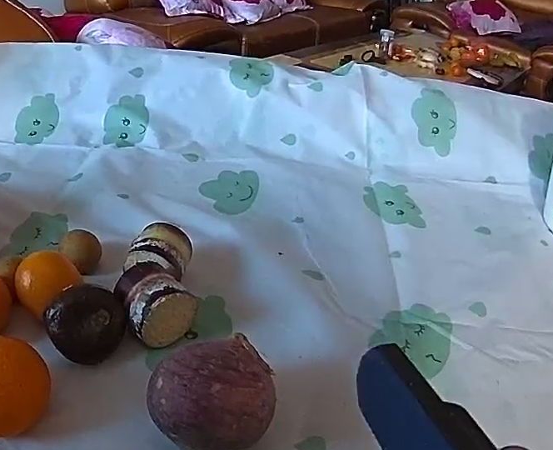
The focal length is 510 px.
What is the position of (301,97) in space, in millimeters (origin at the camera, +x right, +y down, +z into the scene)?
(25, -112, 448)

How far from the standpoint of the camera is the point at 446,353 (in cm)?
26.1

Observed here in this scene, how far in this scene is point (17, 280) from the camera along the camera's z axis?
0.777ft

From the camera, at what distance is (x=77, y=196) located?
1.156 feet

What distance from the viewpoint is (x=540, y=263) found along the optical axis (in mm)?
343

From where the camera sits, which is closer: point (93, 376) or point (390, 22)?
point (93, 376)

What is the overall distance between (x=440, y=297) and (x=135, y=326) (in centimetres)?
18.0

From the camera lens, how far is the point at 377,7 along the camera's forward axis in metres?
3.449

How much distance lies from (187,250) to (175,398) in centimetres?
11.9

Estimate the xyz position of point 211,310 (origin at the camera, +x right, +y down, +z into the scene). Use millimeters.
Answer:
(-34, 47, 276)

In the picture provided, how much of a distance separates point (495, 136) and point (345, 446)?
0.336 metres

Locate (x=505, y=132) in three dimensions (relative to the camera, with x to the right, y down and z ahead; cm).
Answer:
(22.0, -8.0, 44.2)

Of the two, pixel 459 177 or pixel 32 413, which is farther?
pixel 459 177

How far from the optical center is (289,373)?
0.243 metres

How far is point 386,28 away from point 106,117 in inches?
136.48

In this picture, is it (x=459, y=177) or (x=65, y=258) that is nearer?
(x=65, y=258)

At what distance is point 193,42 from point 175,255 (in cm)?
206.5

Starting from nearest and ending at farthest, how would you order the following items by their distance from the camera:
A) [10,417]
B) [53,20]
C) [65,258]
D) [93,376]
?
1. [10,417]
2. [93,376]
3. [65,258]
4. [53,20]

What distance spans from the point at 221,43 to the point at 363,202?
2101mm

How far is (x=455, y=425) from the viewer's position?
0.081 meters

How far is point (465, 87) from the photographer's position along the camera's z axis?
472mm

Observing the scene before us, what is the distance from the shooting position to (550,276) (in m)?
0.331

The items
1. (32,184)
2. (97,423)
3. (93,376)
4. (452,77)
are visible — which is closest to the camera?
(97,423)
